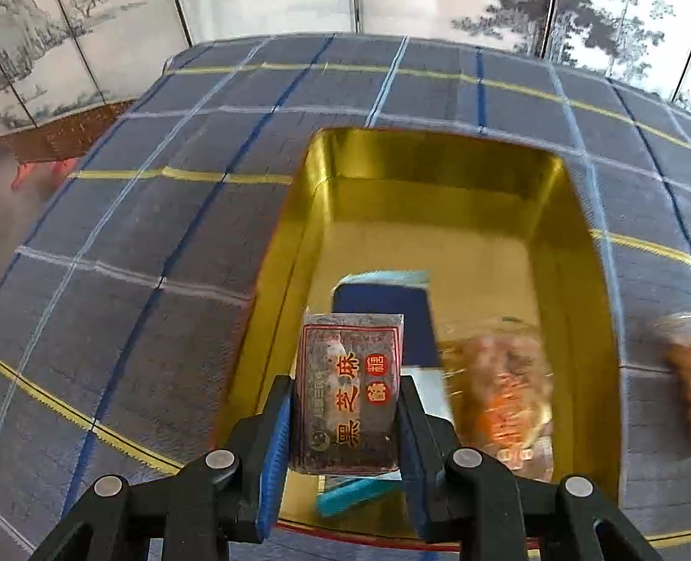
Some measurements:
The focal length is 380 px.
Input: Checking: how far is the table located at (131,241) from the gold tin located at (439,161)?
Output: around 0.243 m
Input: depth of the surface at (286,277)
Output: around 0.218 m
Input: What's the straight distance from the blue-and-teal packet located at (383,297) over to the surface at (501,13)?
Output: around 0.908 m
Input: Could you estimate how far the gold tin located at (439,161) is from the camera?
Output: around 0.253 m
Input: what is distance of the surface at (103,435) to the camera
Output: around 0.183 m
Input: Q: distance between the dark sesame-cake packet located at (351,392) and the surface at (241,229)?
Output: around 0.188 m
